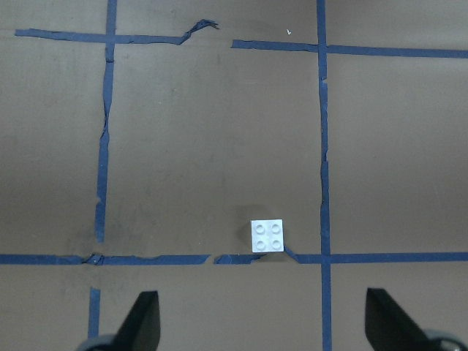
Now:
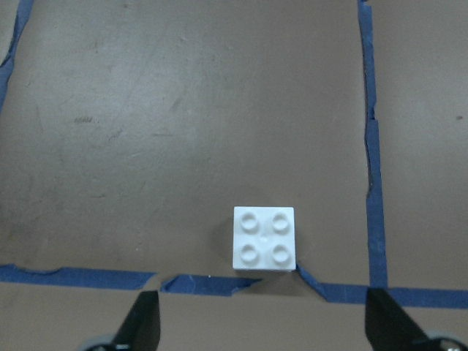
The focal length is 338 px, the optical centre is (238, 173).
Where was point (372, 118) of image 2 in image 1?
[325, 160]
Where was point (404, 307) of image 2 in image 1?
[338, 264]
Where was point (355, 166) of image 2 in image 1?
[315, 189]
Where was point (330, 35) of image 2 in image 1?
[301, 106]
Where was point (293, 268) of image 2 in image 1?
[282, 250]
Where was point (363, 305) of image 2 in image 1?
[318, 264]
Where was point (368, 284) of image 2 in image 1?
[320, 253]
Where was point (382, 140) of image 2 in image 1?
[330, 173]
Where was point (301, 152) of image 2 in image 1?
[285, 183]
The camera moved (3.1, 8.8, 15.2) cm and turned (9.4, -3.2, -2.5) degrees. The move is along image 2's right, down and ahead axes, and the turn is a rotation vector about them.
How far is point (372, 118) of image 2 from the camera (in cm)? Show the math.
Match in image 1: (325, 160)
Lens distortion: small
Without the rotation = (325, 160) rotated by (-9.4, 3.2, 2.5) degrees = (346, 220)
Disparity in y = 220 - 118 = 102 px
Pixels from centre = 220 - 173 = 47 px
Depth = (focal length * move down - pixels from centre * move ahead) / disparity = (338 * 8.8 - 47 * 15.2) / 102 = (2974.4 - 714.4) / 102 = 2260 / 102 = 22.2 cm
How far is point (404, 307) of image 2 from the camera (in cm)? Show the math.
Match in image 1: (338, 264)
Lens distortion: small
Without the rotation = (338, 264) rotated by (-9.4, 3.2, 2.5) degrees = (360, 334)
Disparity in x = 360 - 404 = -44 px
Pixels from centre = 360 - 238 = 122 px
Depth = (focal length * move right - pixels from centre * move ahead) / disparity = (338 * 3.1 - 122 * 15.2) / (-44) = (1047.8 - 1854.4) / (-44) = -806.6 / (-44) = 18.3 cm
